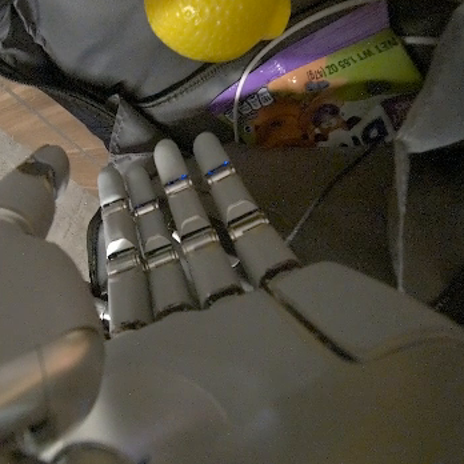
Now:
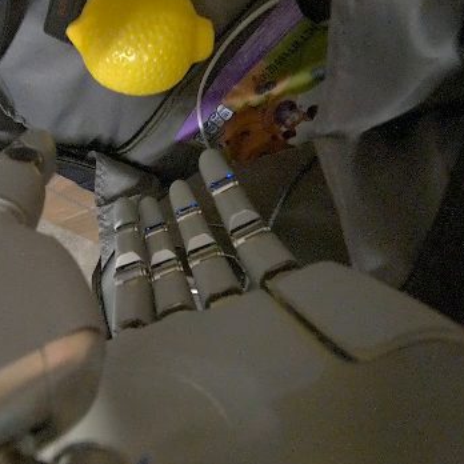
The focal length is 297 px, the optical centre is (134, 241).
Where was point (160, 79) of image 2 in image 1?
[225, 50]
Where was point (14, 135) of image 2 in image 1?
[32, 60]
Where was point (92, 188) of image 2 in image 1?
[106, 134]
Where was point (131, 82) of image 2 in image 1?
[193, 44]
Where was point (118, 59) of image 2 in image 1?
[189, 16]
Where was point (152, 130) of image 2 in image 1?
[184, 93]
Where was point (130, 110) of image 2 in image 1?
[166, 64]
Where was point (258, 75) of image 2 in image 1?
[314, 71]
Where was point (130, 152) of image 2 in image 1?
[152, 108]
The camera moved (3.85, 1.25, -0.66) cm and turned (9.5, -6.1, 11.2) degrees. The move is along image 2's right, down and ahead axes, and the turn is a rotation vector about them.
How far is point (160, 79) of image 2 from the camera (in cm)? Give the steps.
In image 1: (225, 50)
Lens distortion: small, but non-square pixels can throw off triangulation
Depth ~ 19.8 cm
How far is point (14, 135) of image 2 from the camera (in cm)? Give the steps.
In image 1: (32, 60)
Lens distortion: small, but non-square pixels can throw off triangulation
Depth ~ 29.2 cm
